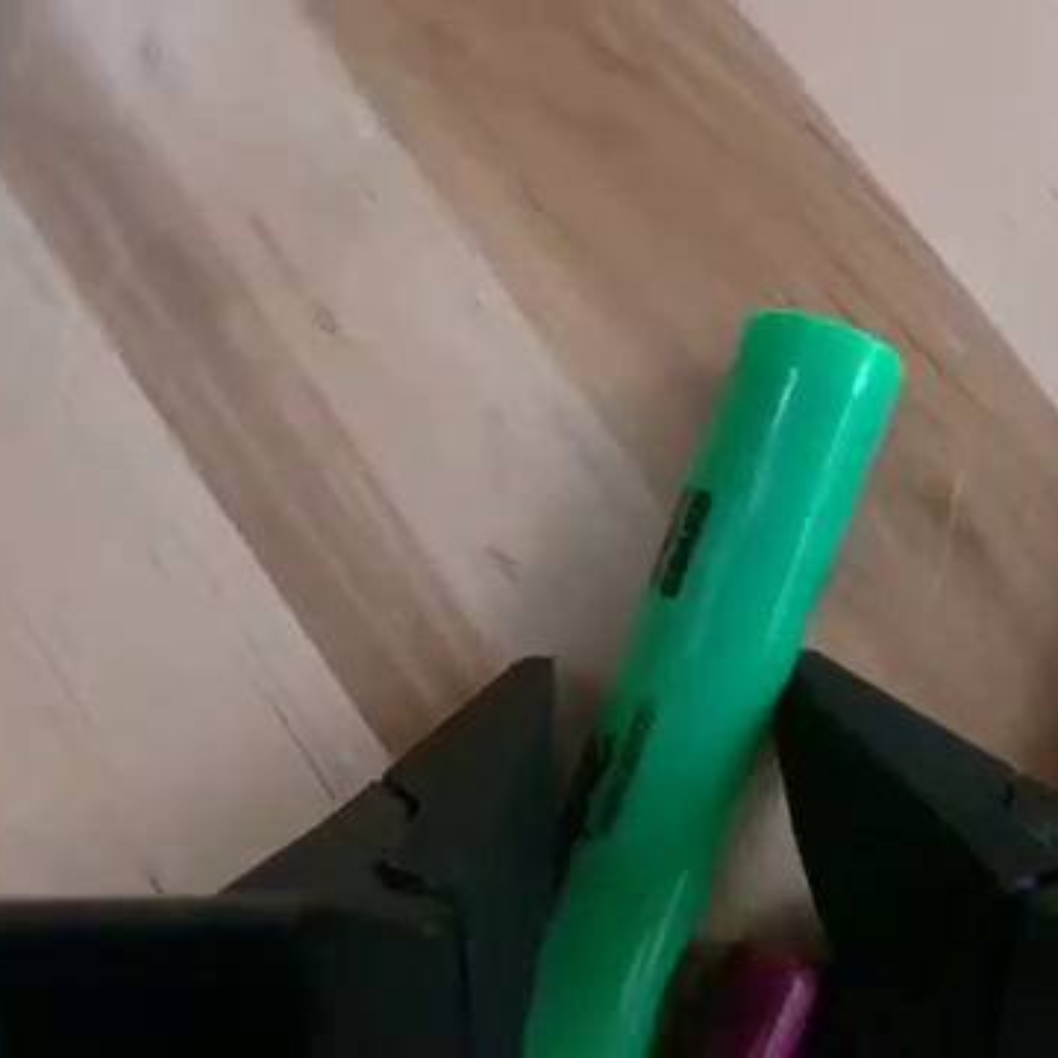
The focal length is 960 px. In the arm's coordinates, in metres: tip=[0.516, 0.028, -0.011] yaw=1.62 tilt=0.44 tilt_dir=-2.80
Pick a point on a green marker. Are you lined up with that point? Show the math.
Green marker: pixel (724, 636)
Spot straight below the gripper: (681, 693)
Gap right in the image ~ 0.004 m
Gap up in the image ~ 0.008 m
Image right, in the arm's axes = (cos(yaw), sin(yaw)) = (cos(1.62), sin(1.62)) = (-0.049, 0.999)
Image up, in the arm's axes = (-sin(yaw), cos(yaw)) = (-0.999, -0.049)
Move = gap right * image right + gap up * image up = 0.004 * (-0.049, 0.999) + 0.008 * (-0.999, -0.049) = (-0.008, 0.004) m
New position = tip + move = (0.516, 0.028) + (-0.008, 0.004) = (0.508, 0.032) m
Distance to move = sqrt((-0.008)**2 + 0.004**2) = 0.009 m
Lined up (within 0.02 m)? 0.009 < 0.02, so yes
